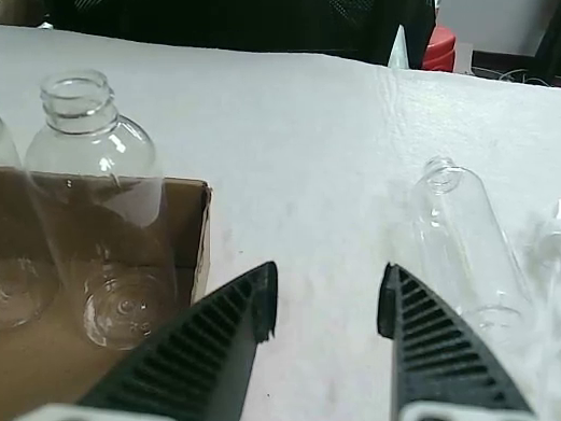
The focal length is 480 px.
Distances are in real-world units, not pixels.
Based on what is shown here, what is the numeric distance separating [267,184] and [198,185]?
0.305 ft

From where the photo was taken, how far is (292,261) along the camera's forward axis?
0.816 feet

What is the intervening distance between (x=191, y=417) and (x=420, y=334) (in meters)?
0.062

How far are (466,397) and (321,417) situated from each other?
0.109m

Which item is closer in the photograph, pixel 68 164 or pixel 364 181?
pixel 68 164

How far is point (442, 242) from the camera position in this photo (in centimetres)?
26.6

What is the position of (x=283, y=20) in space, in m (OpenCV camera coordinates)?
(0.004, -0.207, 0.529)

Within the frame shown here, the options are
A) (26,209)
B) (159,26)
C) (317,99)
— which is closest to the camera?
(26,209)

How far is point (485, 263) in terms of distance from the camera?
0.847 ft

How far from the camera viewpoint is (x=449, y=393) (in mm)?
98

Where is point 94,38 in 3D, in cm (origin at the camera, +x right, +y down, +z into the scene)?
(-14.9, -13.8, 39.7)

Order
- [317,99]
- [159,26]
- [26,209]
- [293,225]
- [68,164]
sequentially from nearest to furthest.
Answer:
[68,164], [26,209], [293,225], [317,99], [159,26]

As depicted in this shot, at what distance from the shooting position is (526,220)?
0.933ft

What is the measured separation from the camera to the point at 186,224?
0.695 feet

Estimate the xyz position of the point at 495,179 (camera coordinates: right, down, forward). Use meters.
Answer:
(0.140, -0.020, 0.310)

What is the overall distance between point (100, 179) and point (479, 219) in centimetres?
21.7

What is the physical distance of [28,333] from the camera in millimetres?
207

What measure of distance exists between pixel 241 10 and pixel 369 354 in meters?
0.420

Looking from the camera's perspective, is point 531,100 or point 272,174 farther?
point 531,100

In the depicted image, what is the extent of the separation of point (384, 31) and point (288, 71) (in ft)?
0.664

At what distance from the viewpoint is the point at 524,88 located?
0.402 meters

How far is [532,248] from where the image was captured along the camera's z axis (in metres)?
0.268

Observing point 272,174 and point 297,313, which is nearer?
point 297,313
